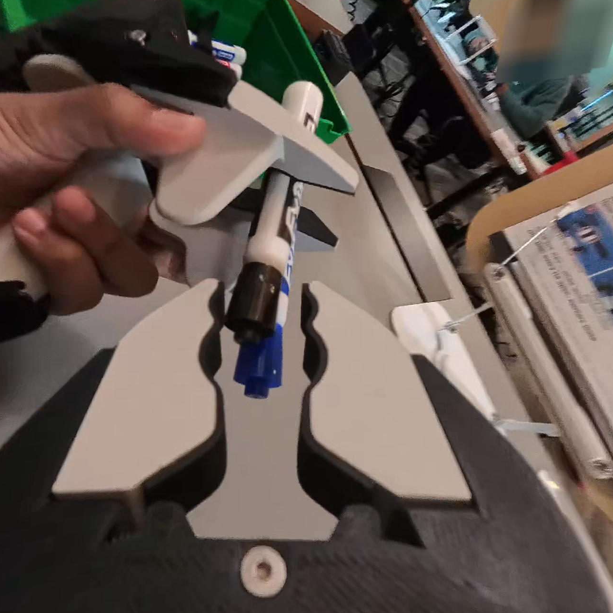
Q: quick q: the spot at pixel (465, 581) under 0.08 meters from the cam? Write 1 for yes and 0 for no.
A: 1
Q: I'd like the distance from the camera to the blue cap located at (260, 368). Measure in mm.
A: 135 millimeters.
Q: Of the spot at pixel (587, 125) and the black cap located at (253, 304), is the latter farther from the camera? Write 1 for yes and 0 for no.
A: 0
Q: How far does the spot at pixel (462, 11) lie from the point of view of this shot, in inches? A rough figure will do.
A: 79 inches.
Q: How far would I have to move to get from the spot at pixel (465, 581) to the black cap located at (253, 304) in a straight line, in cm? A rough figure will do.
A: 9 centimeters.
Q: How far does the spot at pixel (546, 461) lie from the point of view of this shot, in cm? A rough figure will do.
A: 66 centimeters.
